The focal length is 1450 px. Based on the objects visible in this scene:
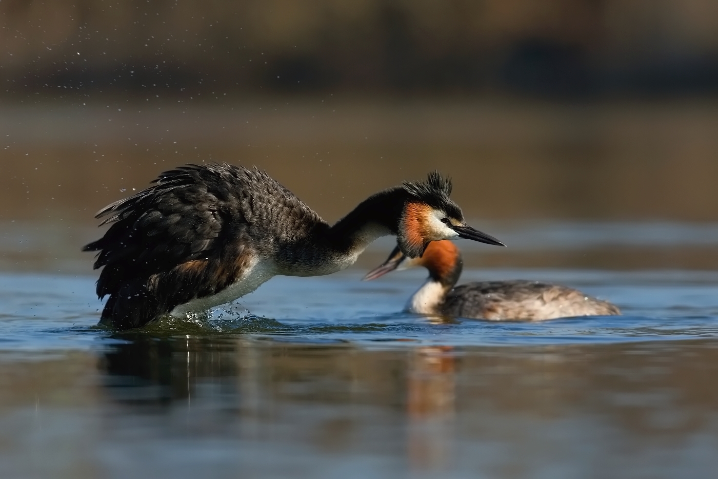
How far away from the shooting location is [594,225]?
18547 mm

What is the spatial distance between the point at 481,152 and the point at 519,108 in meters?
20.1

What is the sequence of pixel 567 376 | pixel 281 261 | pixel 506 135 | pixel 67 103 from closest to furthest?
pixel 567 376 < pixel 281 261 < pixel 506 135 < pixel 67 103

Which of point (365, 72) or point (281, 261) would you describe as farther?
point (365, 72)

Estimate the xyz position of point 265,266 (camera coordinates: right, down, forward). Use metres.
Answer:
(-0.69, 0.20, 10.63)

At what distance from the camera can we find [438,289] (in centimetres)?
1299

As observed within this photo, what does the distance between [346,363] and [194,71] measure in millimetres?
50789

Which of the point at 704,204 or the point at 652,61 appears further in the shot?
the point at 652,61

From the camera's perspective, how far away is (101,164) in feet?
96.1

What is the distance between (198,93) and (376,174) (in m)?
35.8

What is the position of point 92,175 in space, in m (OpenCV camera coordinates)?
(-4.85, -1.17, 26.38)

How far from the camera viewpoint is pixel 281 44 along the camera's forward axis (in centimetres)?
5797

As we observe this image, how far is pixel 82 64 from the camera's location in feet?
189

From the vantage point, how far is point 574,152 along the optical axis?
3266cm

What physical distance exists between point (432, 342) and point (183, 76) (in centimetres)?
4977

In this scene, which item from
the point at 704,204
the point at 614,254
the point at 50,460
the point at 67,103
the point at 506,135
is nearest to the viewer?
the point at 50,460

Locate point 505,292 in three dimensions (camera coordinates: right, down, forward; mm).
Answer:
(1241, 452, 12297)

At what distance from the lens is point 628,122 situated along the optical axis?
42938mm

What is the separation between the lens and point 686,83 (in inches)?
2160

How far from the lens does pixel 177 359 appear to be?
30.7 ft

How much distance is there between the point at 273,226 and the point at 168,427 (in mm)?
3649

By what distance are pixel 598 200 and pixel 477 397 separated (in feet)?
47.1

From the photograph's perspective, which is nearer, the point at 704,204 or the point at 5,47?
the point at 704,204
